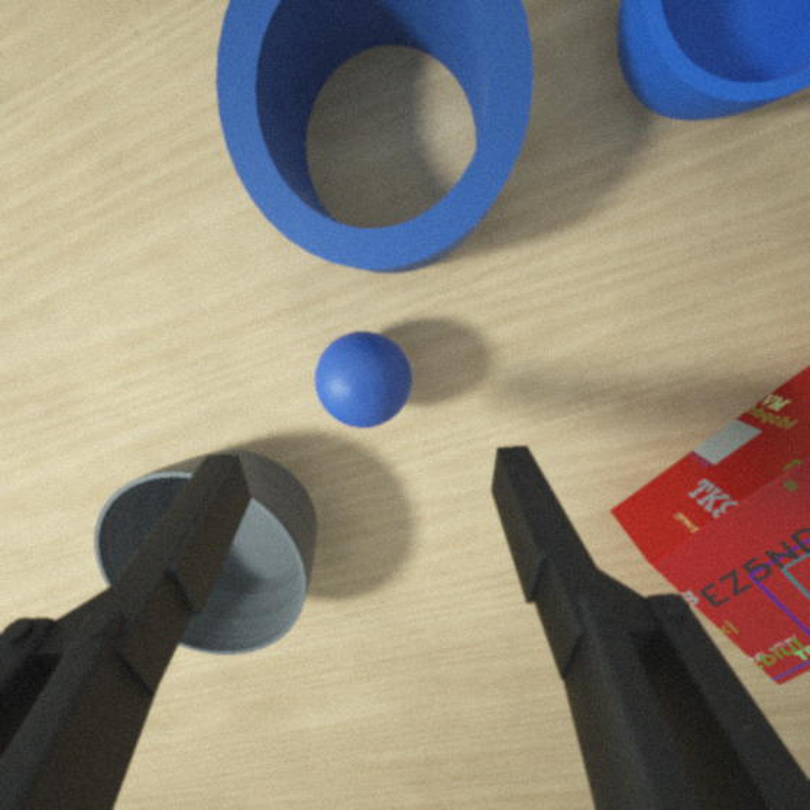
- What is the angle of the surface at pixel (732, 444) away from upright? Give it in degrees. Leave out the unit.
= 0
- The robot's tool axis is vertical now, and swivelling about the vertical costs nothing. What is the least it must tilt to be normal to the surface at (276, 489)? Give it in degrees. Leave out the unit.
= 79
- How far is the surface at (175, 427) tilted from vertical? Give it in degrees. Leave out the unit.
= 90
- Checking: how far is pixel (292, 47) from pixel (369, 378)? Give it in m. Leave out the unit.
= 0.120
